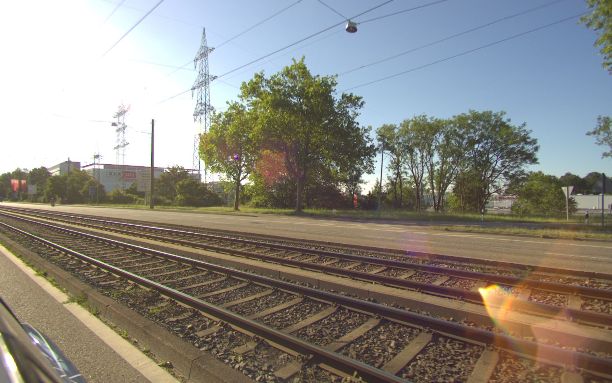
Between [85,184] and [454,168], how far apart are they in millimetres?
75662

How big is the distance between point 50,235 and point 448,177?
53952 mm

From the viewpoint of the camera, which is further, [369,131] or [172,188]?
[172,188]

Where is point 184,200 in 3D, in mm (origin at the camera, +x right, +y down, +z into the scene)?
(-21114, 1774, 57602)

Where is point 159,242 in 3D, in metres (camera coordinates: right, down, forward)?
(-4.96, 1.76, 11.13)

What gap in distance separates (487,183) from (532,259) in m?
37.0

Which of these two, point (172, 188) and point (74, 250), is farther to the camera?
point (172, 188)

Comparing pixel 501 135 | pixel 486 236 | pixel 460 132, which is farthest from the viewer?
pixel 460 132

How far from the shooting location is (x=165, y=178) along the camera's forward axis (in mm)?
66247

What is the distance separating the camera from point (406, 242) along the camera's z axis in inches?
435

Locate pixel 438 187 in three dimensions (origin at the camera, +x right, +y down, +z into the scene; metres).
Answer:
(22.71, -0.46, 52.57)

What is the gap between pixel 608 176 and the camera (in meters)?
17.2

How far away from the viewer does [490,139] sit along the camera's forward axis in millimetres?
42565

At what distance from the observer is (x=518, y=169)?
4163cm

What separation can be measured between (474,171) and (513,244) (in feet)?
119

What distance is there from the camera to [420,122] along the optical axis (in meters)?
47.1

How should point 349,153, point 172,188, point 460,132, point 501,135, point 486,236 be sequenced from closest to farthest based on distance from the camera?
point 486,236, point 349,153, point 501,135, point 460,132, point 172,188

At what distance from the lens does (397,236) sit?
526 inches

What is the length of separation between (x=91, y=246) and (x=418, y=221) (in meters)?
20.9

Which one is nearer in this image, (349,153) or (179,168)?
(349,153)

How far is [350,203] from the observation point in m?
49.5

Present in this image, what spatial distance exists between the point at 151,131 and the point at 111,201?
31925 mm

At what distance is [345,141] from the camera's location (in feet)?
88.2
